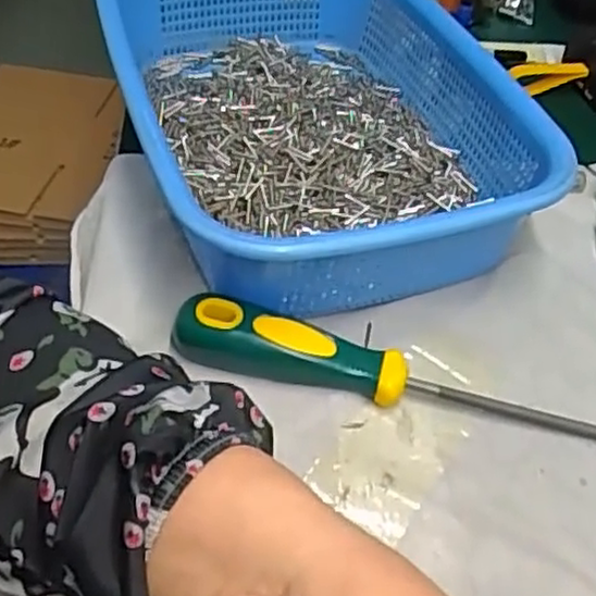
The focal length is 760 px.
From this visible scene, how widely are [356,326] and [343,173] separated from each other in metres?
0.093

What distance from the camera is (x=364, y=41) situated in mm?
530

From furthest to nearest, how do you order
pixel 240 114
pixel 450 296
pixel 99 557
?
pixel 240 114 → pixel 450 296 → pixel 99 557

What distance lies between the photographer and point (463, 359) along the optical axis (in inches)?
14.51

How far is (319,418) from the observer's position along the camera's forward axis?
0.344 m

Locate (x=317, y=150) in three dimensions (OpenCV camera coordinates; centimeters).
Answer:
(1.1, -8.6, 43.2)

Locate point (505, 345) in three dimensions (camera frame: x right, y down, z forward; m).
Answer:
(0.103, 0.023, 0.376)

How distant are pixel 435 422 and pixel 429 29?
10.51 inches

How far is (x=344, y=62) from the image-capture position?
53.0 centimetres

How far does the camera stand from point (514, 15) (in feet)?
2.033

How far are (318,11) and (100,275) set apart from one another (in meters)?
0.270

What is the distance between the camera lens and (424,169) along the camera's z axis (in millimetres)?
437

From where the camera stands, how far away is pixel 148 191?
0.431 meters

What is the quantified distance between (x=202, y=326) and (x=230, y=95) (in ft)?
0.619

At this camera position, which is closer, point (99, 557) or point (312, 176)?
point (99, 557)

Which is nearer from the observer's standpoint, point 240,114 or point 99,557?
point 99,557

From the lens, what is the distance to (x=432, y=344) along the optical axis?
376 millimetres

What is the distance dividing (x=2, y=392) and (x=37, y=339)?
24mm

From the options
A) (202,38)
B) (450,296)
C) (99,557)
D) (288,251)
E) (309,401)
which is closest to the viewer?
(99,557)

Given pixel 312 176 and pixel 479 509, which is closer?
pixel 479 509

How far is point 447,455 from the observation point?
33.6 cm

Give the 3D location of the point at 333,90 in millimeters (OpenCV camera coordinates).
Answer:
(24, -139, 493)

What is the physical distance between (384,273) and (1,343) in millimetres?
169
